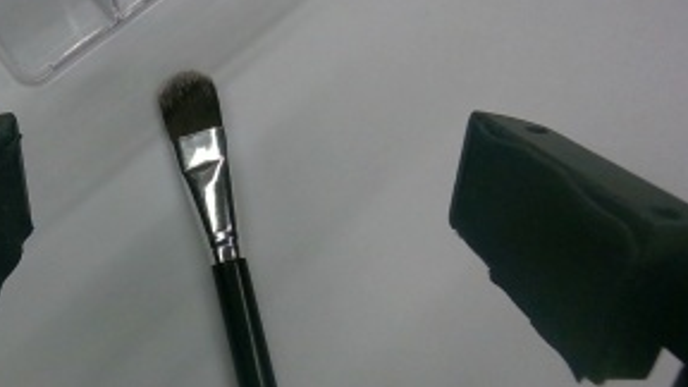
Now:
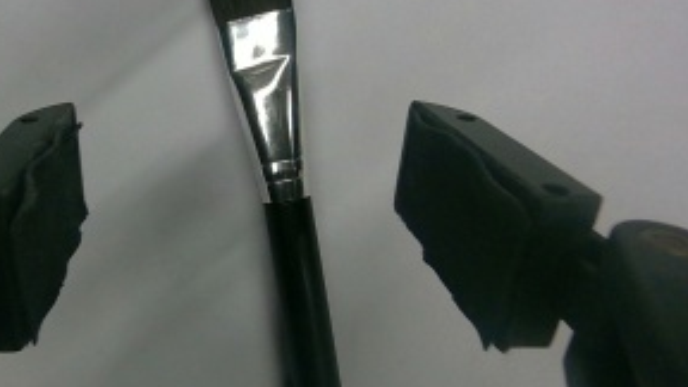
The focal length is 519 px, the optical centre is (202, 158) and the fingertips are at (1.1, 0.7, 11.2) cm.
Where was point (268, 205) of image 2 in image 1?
[214, 267]
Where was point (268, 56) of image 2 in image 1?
[208, 158]
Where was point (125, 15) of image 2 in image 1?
[105, 138]
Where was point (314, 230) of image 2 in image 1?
[251, 286]
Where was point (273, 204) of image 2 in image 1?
[218, 265]
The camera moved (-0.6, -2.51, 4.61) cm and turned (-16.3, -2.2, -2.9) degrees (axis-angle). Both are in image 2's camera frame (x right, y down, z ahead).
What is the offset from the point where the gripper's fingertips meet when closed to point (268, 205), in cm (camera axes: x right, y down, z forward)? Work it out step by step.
Same point in image 1: (214, 267)
Lens distortion: small
With the camera's turn undone = (214, 267) rotated by (16.3, 2.2, 2.9) degrees = (232, 119)
Parallax in y = 119 - 205 = -86 px
Pixels from centre = 119 - 158 = -39 px
Depth = (focal length * move down - pixels from centre * move ahead) / parallax = (519 * (-2.51) - (-39) * 4.61) / (-86) = (-1302.69 - (-179.79)) / (-86) = -1122.9 / (-86) = 13.1 cm
Right of the camera = (x - centre x) * depth / focal length = (268 - 202) * 13.1 / 519 = 1.7 cm
Down from the camera = (y - centre y) * depth / focal length = (205 - 158) * 13.1 / 519 = 1.2 cm
Offset = (right, down, depth) - fingertips = (1.7, 1.2, 13.1) - (1.1, 0.7, 11.2) = (0.6, 0.5, 1.9) cm
Would closing now pinch that exact spot? no
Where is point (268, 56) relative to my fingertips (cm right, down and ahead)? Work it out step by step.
Same point in image 1: (208, 158)
Lens distortion: small
With the camera's turn undone = (208, 158) rotated by (16.3, 2.2, 2.9) degrees = (233, 7)
Parallax in y = 7 - 56 = -49 px
Pixels from centre = 7 - 158 = -151 px
Depth = (focal length * move down - pixels from centre * move ahead) / parallax = (519 * (-2.51) - (-151) * 4.61) / (-49) = (-1302.69 - (-696.11)) / (-49) = -606.58 / (-49) = 12.4 cm
Right of the camera = (x - centre x) * depth / focal length = (268 - 202) * 12.4 / 519 = 1.6 cm
Down from the camera = (y - centre y) * depth / focal length = (56 - 158) * 12.4 / 519 = -2.4 cm
Offset = (right, down, depth) - fingertips = (1.6, -2.4, 12.4) - (1.1, 0.7, 11.2) = (0.5, -3.1, 1.2) cm
Would closing now pinch that exact spot? no
